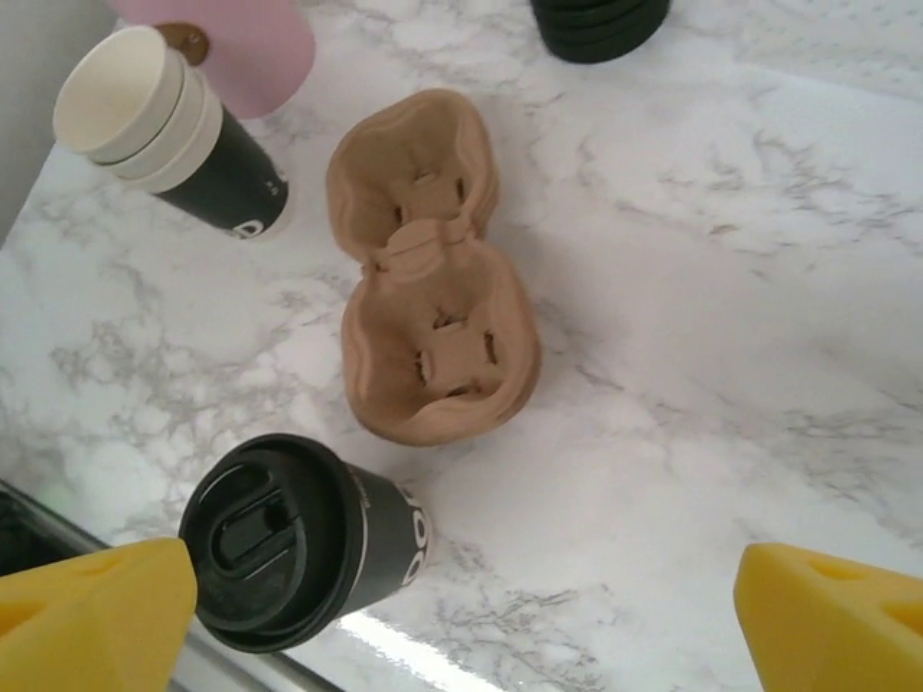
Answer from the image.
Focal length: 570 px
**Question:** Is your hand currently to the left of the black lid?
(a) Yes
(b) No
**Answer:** (b) No

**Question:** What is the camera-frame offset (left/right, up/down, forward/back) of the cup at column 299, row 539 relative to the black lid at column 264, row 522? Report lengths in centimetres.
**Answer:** 1.7cm right, 0.3cm down, 1.3cm back

